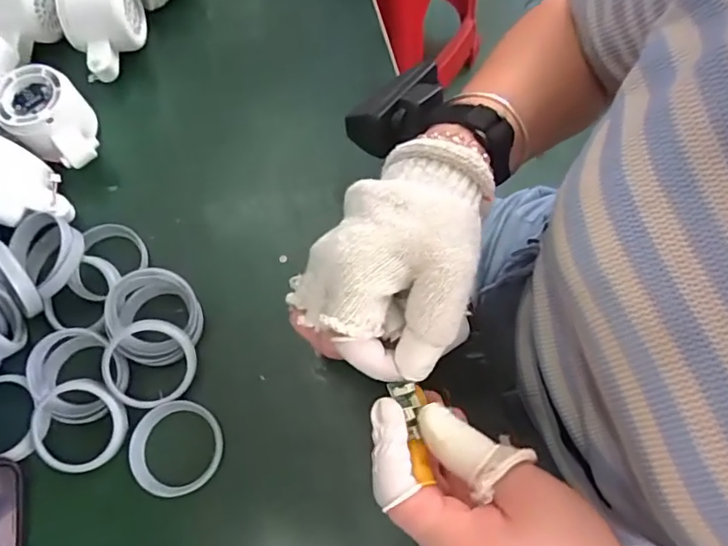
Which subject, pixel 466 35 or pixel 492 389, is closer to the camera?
pixel 492 389

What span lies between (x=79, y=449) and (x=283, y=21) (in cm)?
39.2

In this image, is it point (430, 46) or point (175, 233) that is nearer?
point (175, 233)

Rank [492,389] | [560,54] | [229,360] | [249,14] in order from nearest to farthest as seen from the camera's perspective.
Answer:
[560,54]
[229,360]
[492,389]
[249,14]

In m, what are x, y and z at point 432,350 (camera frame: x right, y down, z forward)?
(0.034, 0.039, 0.278)

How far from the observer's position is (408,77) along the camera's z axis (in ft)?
1.157

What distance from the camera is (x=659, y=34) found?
0.906ft

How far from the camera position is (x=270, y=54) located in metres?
0.497

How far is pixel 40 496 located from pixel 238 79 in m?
0.359

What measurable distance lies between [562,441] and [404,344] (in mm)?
190

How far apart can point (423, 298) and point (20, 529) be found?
0.988ft

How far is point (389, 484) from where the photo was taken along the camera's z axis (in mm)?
252

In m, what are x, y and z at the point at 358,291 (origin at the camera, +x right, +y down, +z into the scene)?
(-0.003, 0.009, 0.273)

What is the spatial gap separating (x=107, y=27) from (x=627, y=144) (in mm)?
412

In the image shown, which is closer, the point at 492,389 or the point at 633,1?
the point at 633,1

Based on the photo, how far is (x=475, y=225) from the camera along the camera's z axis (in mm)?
290

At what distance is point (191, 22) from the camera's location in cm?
50.0

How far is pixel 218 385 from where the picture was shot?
0.393 meters

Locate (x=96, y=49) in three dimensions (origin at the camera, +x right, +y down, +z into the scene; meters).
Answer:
(-0.216, -0.181, 0.444)

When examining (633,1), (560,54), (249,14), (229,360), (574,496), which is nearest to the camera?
(574,496)

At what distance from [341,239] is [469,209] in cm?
7.0

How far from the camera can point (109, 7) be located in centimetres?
45.0

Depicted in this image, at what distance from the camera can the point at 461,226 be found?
28.5 cm
